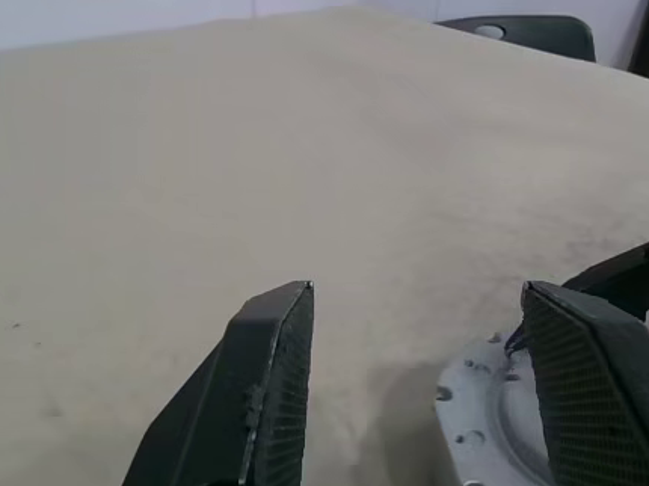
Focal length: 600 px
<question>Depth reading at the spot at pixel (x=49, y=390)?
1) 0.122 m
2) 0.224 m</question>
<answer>2</answer>
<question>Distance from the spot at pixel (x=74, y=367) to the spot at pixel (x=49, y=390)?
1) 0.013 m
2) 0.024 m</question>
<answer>1</answer>
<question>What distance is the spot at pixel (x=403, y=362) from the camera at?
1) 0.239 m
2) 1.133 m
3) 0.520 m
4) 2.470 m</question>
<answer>1</answer>
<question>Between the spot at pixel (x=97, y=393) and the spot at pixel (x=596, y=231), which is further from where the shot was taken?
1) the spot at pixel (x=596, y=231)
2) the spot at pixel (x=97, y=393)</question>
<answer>1</answer>
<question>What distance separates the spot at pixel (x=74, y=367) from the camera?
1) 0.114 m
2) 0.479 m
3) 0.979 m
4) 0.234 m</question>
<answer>4</answer>
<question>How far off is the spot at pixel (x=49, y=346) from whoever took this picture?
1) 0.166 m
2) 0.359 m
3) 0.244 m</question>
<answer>3</answer>
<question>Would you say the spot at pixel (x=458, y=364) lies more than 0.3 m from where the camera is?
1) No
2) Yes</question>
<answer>1</answer>
